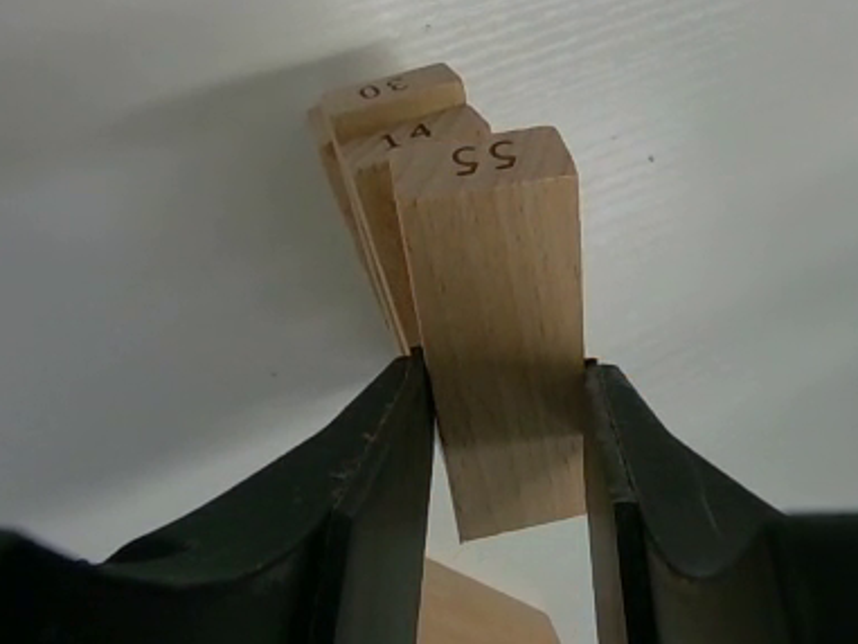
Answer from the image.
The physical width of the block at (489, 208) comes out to 2.4 centimeters.
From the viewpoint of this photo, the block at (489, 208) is 11.9 centimeters away.
